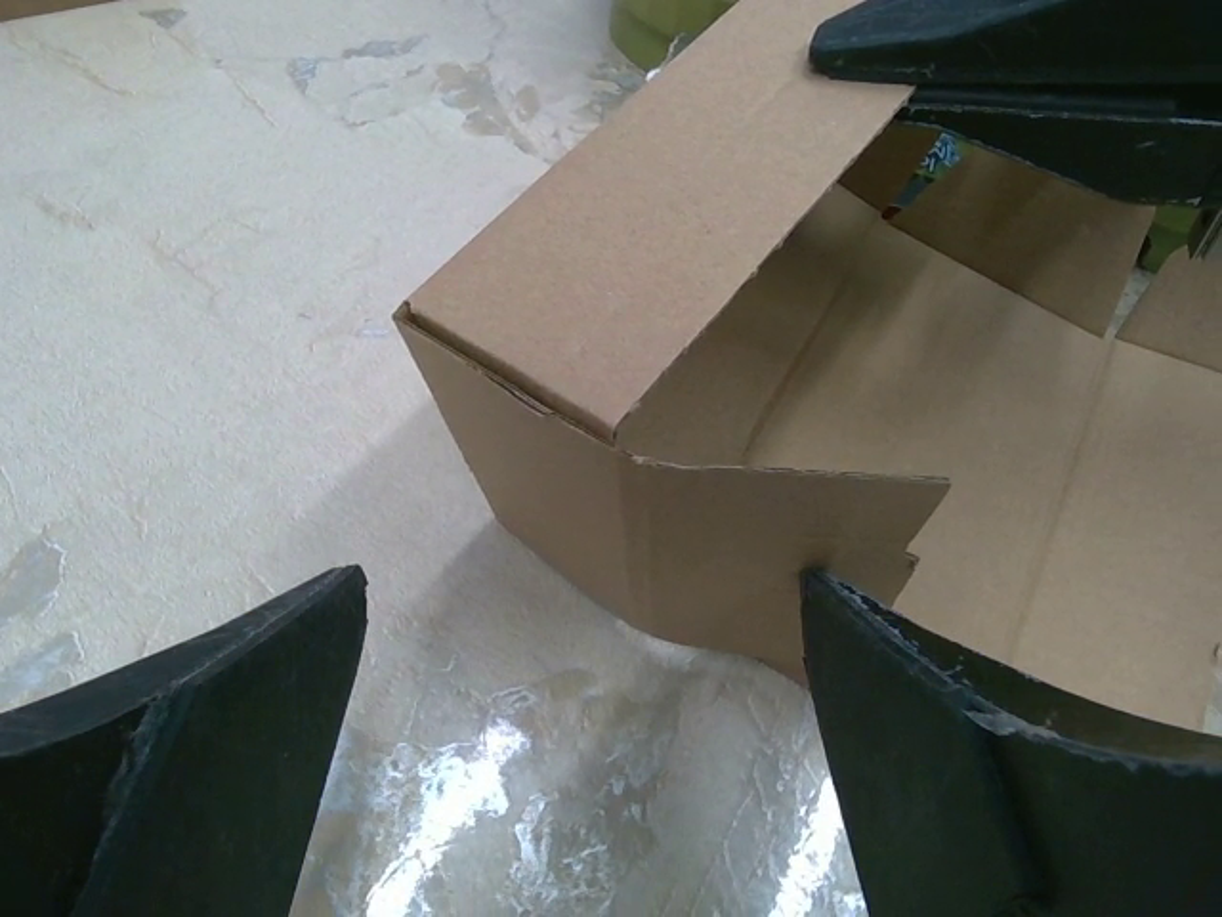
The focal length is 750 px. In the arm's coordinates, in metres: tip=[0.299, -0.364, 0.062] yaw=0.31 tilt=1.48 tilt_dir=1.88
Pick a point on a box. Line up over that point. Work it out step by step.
Box: at (715, 381)
Where the gripper would land: (566, 679)
Error right in the picture: about 0.044 m
Error up in the picture: about 0.097 m
Picture right, in the arm's axes = (cos(yaw), sin(yaw)) = (cos(0.31), sin(0.31)) = (0.952, 0.305)
Picture up, in the arm's axes = (-sin(yaw), cos(yaw)) = (-0.305, 0.952)
Move = error right * picture right + error up * picture up = 0.044 * (0.952, 0.305) + 0.097 * (-0.305, 0.952) = (0.012, 0.106) m
New position = tip + move = (0.299, -0.364) + (0.012, 0.106) = (0.311, -0.258) m
Length of the move = sqrt(0.012^2 + 0.106^2) = 0.107 m
Lined up before moving (within 0.02 m)? 0.107 >= 0.02, so no
